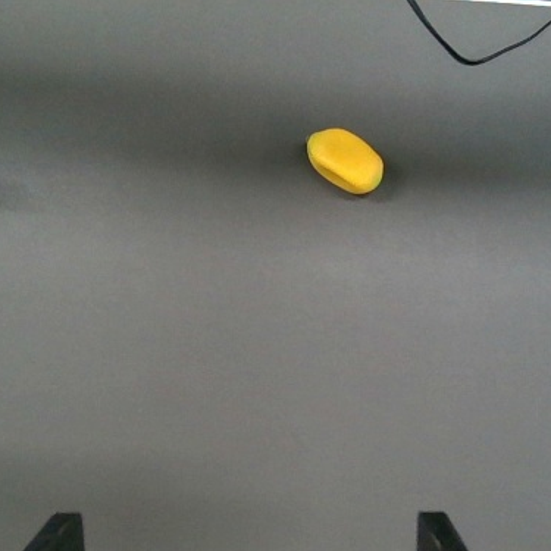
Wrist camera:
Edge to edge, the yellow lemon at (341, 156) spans 0.05 metres.
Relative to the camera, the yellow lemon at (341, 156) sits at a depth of 0.56 metres.
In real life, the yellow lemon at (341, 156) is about 0.08 metres long.
